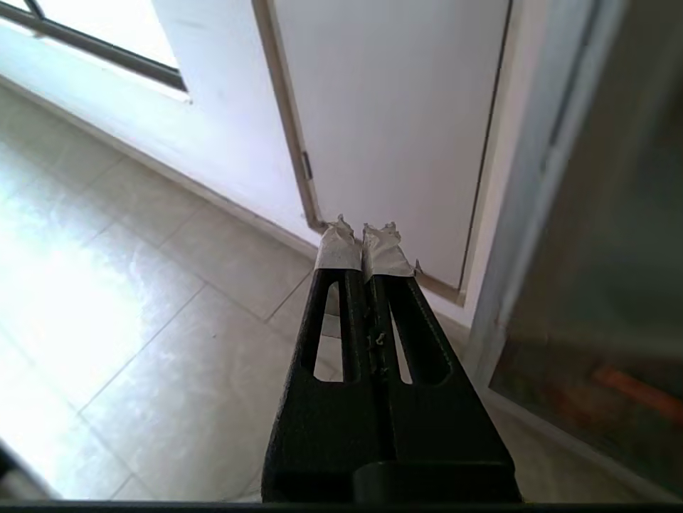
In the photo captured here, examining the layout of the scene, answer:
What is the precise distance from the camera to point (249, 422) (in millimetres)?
1395

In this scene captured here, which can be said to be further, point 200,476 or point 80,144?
point 80,144

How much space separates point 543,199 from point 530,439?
88.9 cm

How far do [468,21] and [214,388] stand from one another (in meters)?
1.236

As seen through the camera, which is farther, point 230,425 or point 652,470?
point 230,425

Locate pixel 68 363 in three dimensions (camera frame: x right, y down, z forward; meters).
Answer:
(-0.965, 0.377, 1.600)

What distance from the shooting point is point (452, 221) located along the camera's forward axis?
114.1 cm

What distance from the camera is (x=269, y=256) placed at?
68.34 inches

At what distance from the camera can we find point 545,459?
4.093ft

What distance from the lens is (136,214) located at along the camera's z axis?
1.962 metres

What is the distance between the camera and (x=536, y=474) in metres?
1.234

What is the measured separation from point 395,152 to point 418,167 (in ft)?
0.211

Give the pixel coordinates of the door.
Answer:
[652,214]

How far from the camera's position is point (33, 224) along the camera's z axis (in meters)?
2.017

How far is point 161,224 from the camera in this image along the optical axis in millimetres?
1910

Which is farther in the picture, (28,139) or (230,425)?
(28,139)

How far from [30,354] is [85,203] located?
2.360 feet

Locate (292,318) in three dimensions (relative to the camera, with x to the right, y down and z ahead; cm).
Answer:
(-16.4, 20.8, 157.0)
